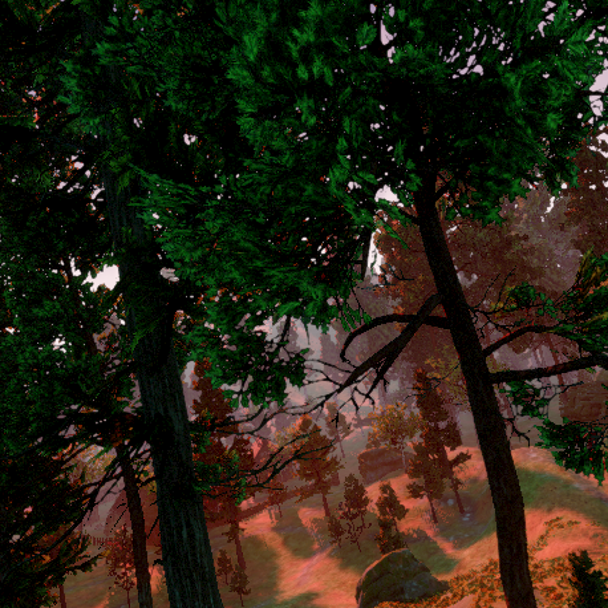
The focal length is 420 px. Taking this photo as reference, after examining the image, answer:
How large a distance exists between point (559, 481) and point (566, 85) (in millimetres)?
41137

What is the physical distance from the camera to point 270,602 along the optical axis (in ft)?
128

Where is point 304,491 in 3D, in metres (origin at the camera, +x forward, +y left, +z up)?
(56.80, -0.29, -25.41)

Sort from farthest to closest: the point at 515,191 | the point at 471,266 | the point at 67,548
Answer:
1. the point at 471,266
2. the point at 67,548
3. the point at 515,191

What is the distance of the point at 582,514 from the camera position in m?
29.8

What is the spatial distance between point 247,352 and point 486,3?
15.5 ft

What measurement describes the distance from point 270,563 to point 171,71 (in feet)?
180

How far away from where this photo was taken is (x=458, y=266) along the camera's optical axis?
6602 cm

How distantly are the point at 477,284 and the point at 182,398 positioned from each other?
61869 millimetres

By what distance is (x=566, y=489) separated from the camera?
33.0 m

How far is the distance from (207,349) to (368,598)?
2773cm

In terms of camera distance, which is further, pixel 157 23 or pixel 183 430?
pixel 183 430

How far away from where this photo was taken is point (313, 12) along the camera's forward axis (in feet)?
10.3

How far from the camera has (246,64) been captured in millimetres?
3338

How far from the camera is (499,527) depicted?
6.41 m

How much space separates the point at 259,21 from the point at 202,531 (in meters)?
14.0

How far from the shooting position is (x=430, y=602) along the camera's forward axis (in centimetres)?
2316

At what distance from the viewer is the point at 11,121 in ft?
45.0

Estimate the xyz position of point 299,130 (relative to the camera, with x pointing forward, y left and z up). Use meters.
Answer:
(3.44, 0.02, 1.38)

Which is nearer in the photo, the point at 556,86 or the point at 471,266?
the point at 556,86

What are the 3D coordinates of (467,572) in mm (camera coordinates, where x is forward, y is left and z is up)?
(31436, -12667, -20678)

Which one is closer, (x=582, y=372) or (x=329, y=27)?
(x=329, y=27)

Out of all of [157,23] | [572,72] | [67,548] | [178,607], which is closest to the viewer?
[572,72]
